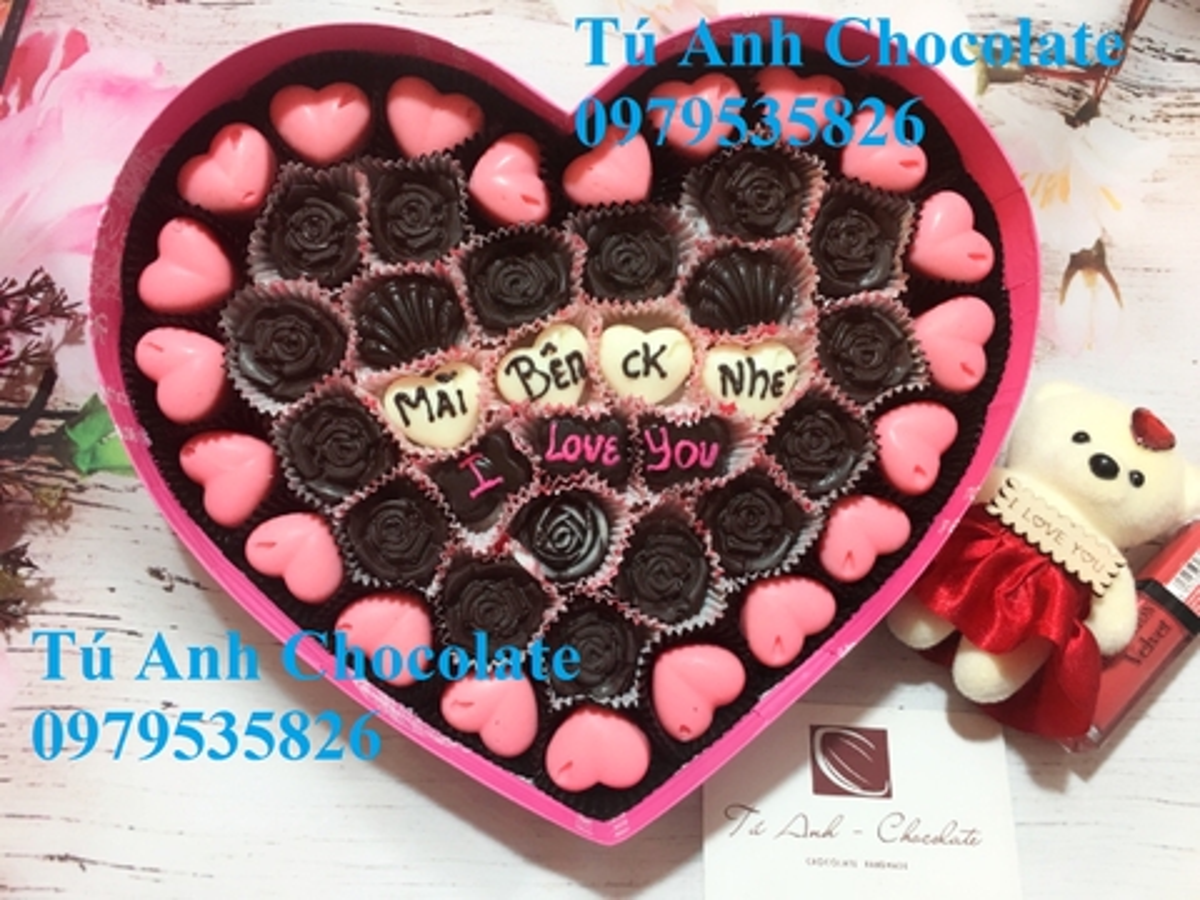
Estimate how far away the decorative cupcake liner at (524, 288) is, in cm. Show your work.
Edges: (468, 297), (573, 255)
Actual size ≈ 3.3 cm
Apparent size = √((573 - 468)² + (297 - 255)²) = 113 px
Focal length ≈ 1000 px
Depth = focal length × actual size / apparent size = 1000 × 3.3 / 113 = 29.2 cm
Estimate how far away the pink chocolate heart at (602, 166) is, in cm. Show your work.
Edges: (564, 172), (652, 171)
Actual size ≈ 2.8 cm
Apparent size = √((652 - 564)² + (172 - 171)²) = 88 px
Depth = focal length × actual size / apparent size = 1000 × 2.8 / 88 = 31.8 cm
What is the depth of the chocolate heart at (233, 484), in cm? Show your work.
Edges: (179, 464), (275, 464)
Actual size ≈ 2.7 cm
Apparent size = 275 - 179 = 96 px
Depth = focal length × actual size / apparent size = 1000 × 2.7 / 96 = 28.1 cm
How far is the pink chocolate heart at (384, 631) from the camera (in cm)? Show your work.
Edges: (336, 628), (432, 628)
Actual size ≈ 2.9 cm
Apparent size = 432 - 336 = 96 px
Depth = focal length × actual size / apparent size = 1000 × 2.9 / 96 = 30.2 cm
